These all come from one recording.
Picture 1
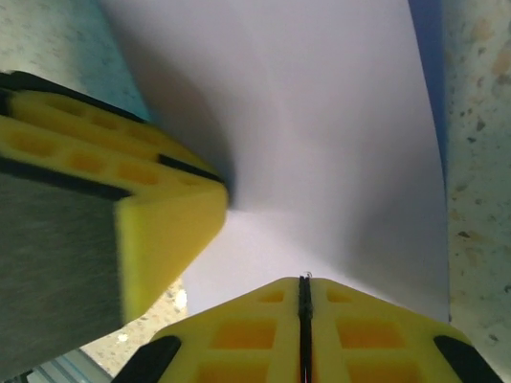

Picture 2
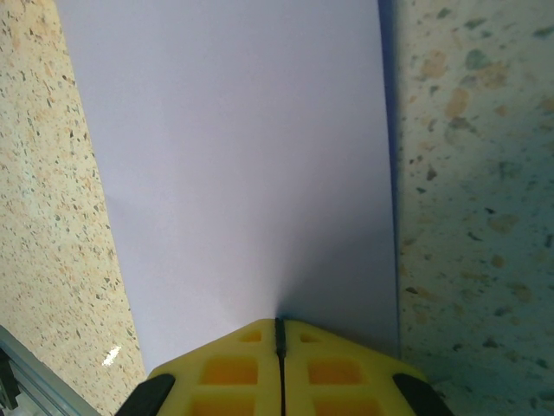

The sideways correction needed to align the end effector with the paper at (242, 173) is 1.0 centimetres to the left.
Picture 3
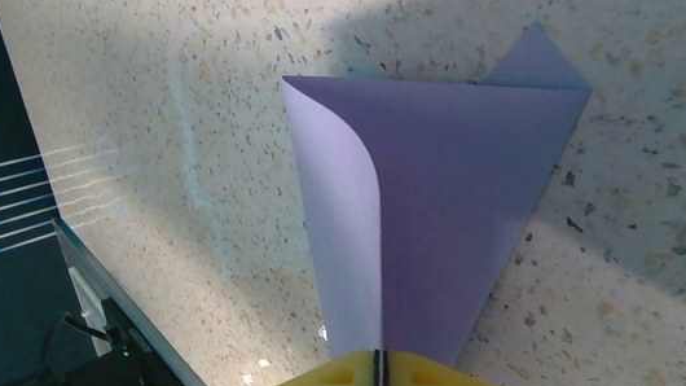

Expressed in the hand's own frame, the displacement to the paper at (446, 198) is 1.3 centimetres to the right, 2.4 centimetres up and 2.6 centimetres forward.
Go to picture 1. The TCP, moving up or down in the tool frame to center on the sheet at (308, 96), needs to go 4.4 centimetres up.
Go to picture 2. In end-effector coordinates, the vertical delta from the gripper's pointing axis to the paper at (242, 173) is 4.4 centimetres up.
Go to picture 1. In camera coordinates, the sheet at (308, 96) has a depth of 9.5 centimetres.
